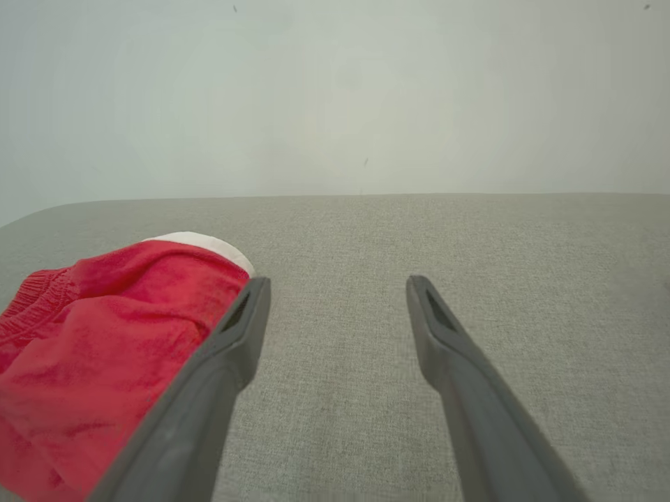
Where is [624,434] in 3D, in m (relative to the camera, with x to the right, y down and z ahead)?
(0.150, 0.094, 0.159)

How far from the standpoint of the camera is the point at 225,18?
1.753ft

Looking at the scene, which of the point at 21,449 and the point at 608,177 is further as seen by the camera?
the point at 608,177

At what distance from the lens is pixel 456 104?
1.715 feet

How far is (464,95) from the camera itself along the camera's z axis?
0.51m

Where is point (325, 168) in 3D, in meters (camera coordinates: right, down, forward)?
(-0.017, -0.146, 0.618)

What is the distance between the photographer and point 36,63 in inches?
24.90

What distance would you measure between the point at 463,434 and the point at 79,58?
80.9 centimetres

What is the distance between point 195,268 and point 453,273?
196 millimetres

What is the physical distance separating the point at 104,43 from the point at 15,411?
637 millimetres

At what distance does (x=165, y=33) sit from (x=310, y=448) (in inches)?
25.41

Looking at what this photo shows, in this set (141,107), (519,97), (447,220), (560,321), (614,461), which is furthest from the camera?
(141,107)

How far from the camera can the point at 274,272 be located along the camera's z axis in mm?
301

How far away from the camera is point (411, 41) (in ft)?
1.62

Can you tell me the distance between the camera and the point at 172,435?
60 mm

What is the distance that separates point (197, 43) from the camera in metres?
0.56

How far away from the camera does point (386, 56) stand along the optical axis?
513 millimetres

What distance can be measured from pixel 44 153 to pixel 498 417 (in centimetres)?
94.8

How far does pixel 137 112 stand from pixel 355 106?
0.40m

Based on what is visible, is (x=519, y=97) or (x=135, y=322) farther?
(x=519, y=97)

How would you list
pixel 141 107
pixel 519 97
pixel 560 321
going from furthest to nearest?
pixel 141 107 → pixel 519 97 → pixel 560 321

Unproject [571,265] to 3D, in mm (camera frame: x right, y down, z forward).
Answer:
(193, 12, 268)

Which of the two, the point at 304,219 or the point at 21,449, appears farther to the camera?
the point at 304,219
